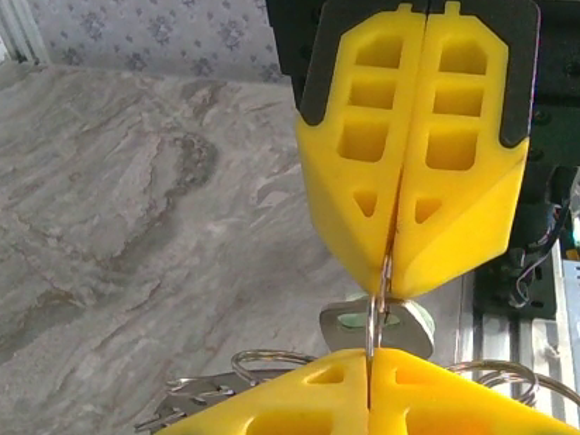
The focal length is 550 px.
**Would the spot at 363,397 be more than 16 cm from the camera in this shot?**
No.

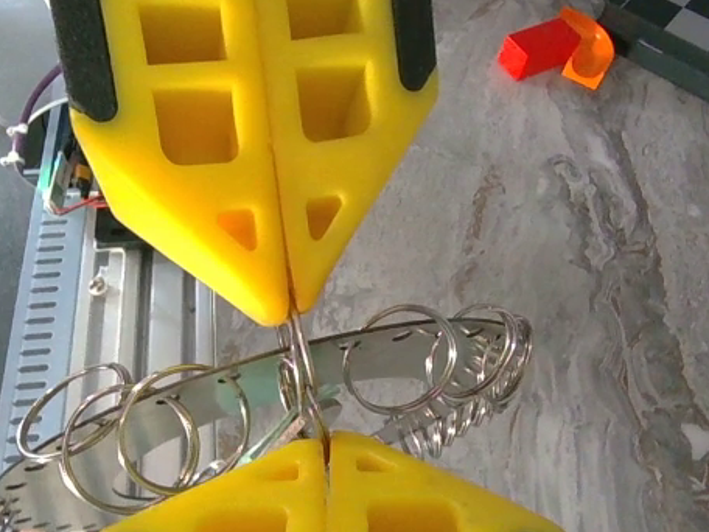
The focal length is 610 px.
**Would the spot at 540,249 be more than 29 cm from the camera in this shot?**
Yes.

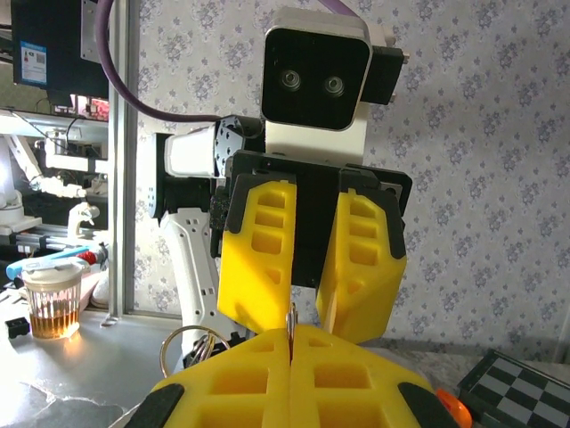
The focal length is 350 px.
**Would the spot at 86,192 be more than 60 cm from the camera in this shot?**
Yes.

